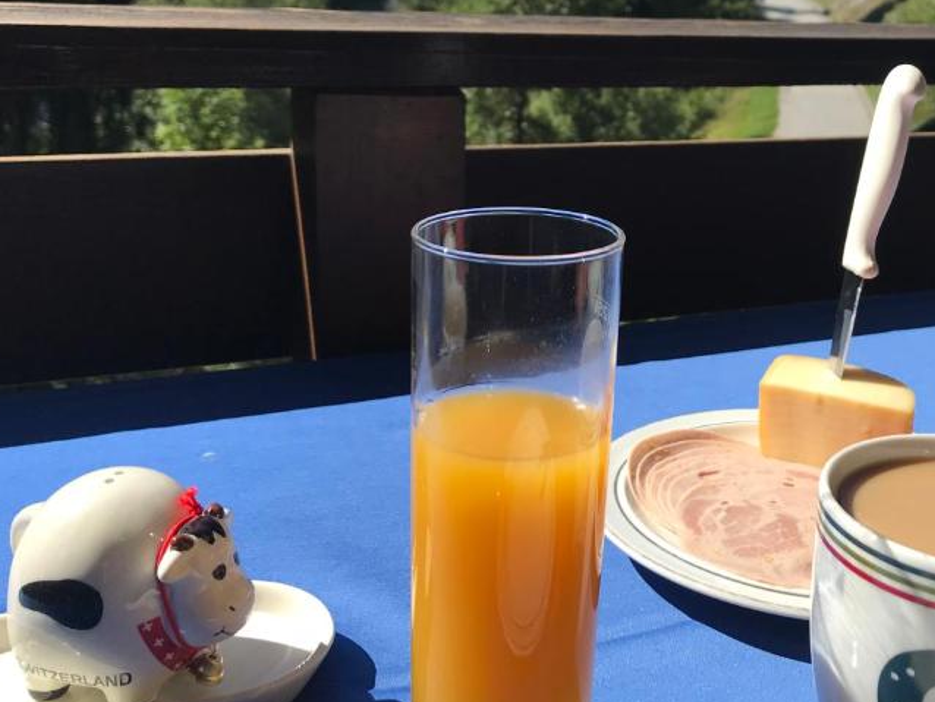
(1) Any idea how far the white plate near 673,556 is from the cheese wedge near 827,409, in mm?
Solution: ~116 millimeters.
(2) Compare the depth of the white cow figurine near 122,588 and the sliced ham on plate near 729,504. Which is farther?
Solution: The sliced ham on plate.
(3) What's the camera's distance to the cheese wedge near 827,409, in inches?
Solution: ~29.3 inches.
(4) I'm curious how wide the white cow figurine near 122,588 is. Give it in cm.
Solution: ~8.4 centimeters.
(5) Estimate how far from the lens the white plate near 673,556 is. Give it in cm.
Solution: ~67.3 centimeters.
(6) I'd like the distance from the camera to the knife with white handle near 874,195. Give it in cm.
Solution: ~70.3 centimeters.
